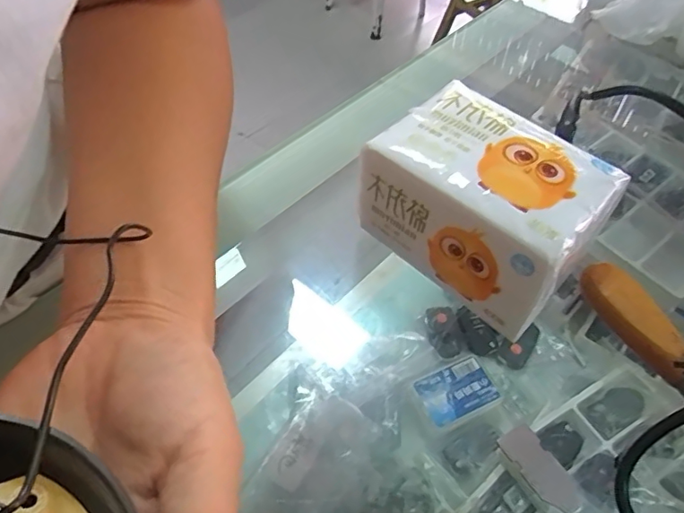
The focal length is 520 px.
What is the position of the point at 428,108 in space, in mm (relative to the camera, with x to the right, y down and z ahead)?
(48, -81, 287)

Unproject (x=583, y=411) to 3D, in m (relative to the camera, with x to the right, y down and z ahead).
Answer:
(0.249, 0.159, 0.530)

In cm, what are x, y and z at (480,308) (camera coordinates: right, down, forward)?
(7.5, 2.8, 28.2)

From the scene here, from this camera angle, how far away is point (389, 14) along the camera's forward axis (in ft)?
7.779

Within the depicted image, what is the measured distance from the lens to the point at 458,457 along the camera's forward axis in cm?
53.2

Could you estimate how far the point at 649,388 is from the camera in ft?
1.713

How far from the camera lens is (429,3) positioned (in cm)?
205.7

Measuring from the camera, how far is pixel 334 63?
2.181 meters

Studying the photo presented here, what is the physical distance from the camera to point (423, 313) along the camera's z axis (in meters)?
0.645

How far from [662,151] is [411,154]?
537mm

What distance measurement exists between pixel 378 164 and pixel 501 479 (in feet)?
1.205

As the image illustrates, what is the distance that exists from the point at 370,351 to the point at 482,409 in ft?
0.450

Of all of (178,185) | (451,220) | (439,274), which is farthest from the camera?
(439,274)

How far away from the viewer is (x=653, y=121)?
0.662m

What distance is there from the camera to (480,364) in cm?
58.9

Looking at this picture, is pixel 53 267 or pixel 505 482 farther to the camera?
pixel 505 482

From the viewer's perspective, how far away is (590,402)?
52.8 cm

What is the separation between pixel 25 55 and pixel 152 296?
83 millimetres

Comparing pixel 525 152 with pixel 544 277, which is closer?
pixel 544 277

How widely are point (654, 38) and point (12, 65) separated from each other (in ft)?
1.647

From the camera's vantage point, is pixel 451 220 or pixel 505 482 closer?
pixel 451 220

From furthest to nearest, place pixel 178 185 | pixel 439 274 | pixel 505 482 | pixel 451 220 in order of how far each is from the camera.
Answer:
pixel 505 482 > pixel 439 274 > pixel 451 220 > pixel 178 185

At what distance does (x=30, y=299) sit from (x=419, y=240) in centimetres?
21.6
